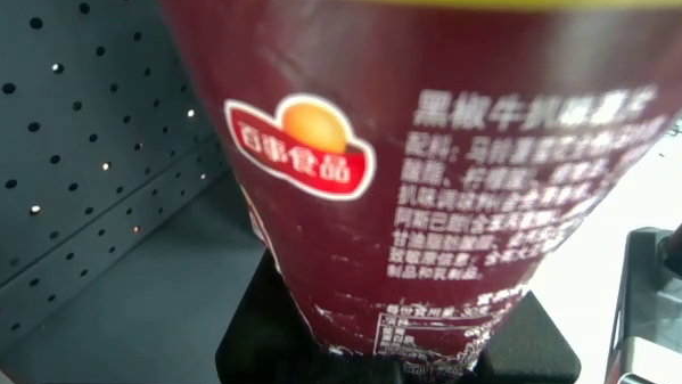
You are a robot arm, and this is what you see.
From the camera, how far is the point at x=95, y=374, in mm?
Approximately 246 millimetres.
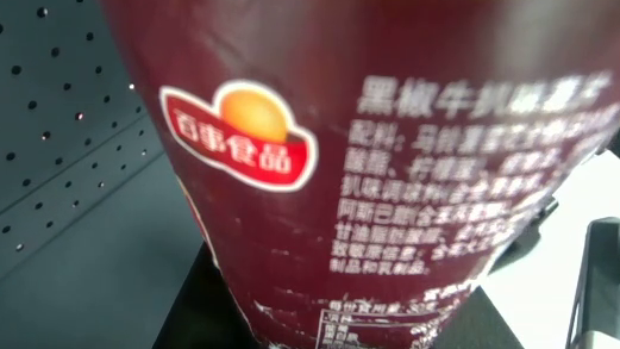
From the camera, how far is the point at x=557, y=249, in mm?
Approximately 563 millimetres.
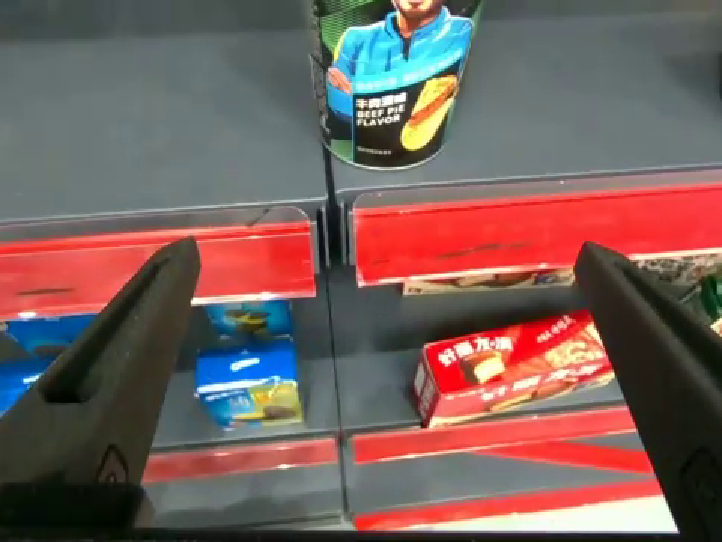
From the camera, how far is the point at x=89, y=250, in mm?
Approximately 220 millimetres.
